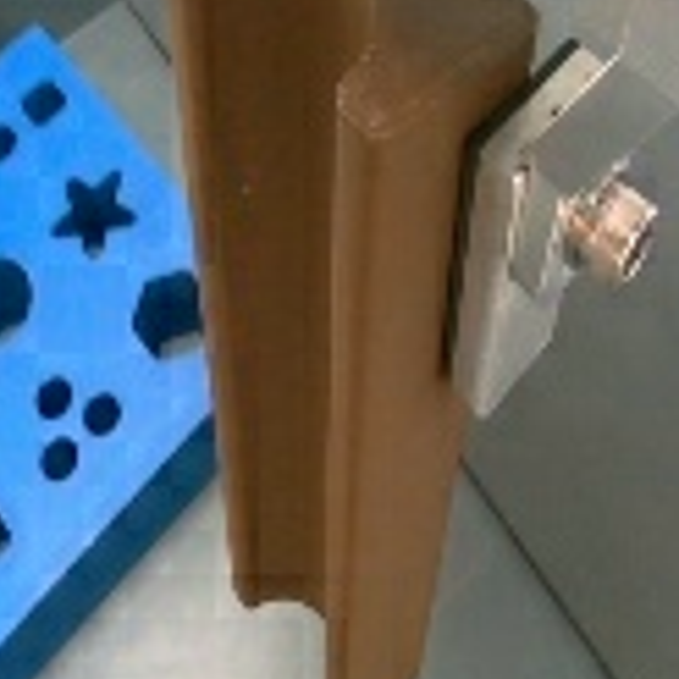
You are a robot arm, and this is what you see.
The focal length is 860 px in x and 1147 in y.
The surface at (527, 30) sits 10.7 cm from the camera.
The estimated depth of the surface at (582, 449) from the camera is 42.5 cm.
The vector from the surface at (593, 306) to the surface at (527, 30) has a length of 32.7 cm.
